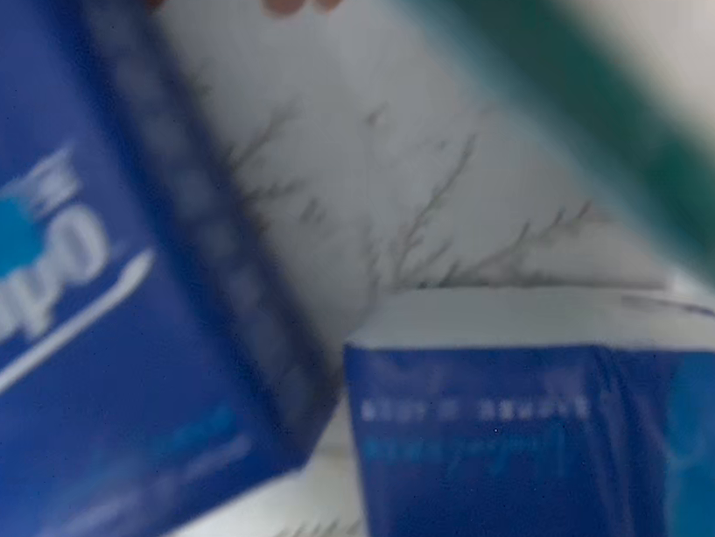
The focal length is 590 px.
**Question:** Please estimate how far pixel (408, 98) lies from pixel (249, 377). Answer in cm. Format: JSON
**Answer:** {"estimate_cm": 4.4}

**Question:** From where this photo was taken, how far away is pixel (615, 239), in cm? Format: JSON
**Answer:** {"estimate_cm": 8.9}

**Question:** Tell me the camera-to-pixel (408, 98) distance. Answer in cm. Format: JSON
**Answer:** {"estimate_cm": 9.3}

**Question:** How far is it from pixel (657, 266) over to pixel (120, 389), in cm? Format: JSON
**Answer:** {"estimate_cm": 7.5}

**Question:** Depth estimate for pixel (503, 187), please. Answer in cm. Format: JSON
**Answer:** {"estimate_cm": 9.2}

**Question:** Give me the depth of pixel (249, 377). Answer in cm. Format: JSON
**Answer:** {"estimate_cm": 8.2}

